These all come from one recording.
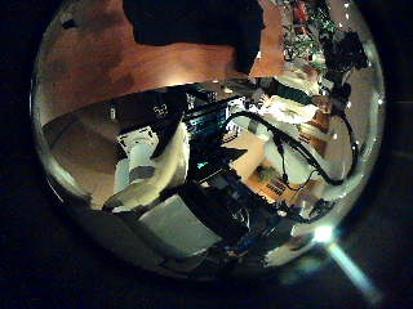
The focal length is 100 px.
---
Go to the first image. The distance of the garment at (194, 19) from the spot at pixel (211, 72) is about 17.0cm.
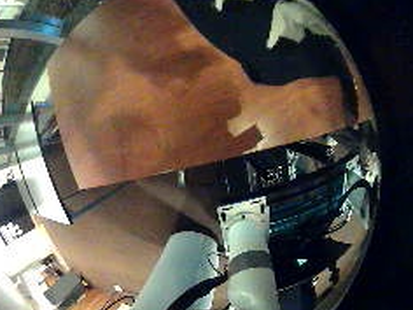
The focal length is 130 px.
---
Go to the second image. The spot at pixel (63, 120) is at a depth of 26.5cm.
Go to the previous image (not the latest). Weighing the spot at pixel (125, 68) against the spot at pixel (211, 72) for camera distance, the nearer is the spot at pixel (125, 68).
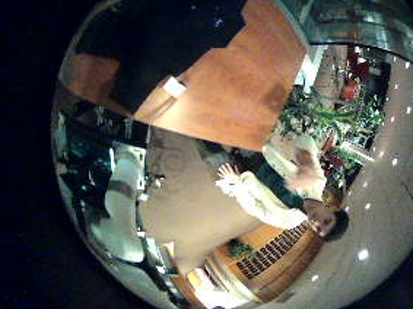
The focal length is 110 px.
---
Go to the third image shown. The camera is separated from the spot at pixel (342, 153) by 199.6cm.
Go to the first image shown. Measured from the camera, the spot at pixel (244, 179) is 316.9cm away.
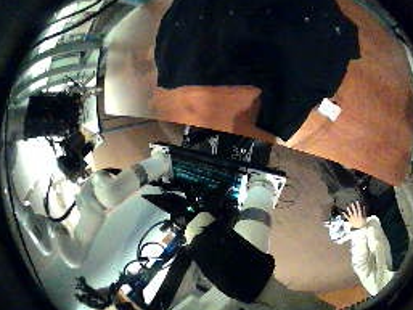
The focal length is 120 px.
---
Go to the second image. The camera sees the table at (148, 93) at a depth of 25.5cm.
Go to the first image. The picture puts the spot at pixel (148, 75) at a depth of 21.8cm.
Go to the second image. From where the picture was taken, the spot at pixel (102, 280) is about 177.3cm away.
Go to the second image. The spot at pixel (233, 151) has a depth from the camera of 27.4cm.
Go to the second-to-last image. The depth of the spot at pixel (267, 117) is 39.0cm.
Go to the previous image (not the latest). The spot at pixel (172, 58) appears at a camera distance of 21.4cm.
